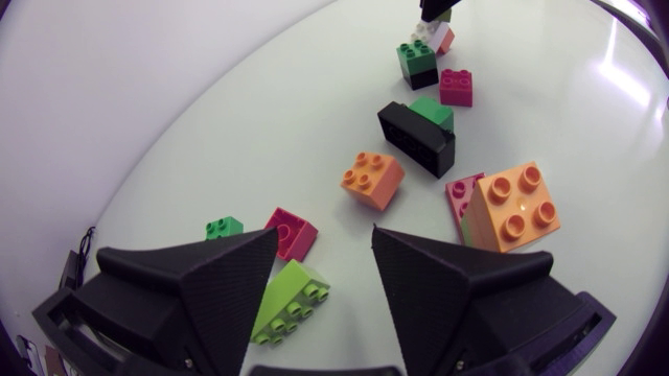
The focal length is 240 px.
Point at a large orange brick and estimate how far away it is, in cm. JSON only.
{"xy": [512, 206], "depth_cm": 6.8}
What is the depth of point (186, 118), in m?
0.46
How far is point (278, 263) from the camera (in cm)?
17.5
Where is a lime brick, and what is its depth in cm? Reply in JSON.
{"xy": [290, 303], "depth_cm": 12.3}
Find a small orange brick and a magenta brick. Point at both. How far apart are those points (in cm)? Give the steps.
Small orange brick: pixel (372, 179), depth ≈ 15.3 cm
Magenta brick: pixel (291, 234), depth ≈ 16.4 cm
Gap across the image ≈ 6.8 cm
Depth gap = 16.4 − 15.3 = 1.1 cm
Distance = √(gap across the image² + depth gap²) = √(6.8² + 1.1²) = 6.9 cm
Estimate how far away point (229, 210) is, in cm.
23.3
